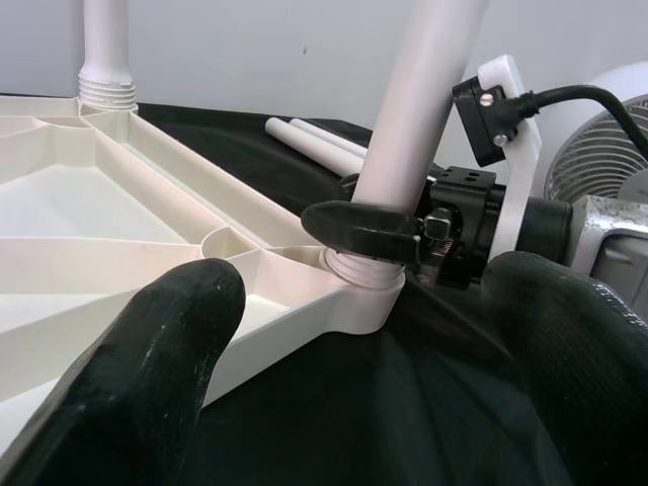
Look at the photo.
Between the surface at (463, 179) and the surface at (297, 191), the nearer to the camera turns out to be the surface at (463, 179).
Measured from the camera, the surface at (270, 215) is 277 mm away.
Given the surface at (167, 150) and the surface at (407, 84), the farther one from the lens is the surface at (167, 150).
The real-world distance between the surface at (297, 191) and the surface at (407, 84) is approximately 236 mm.
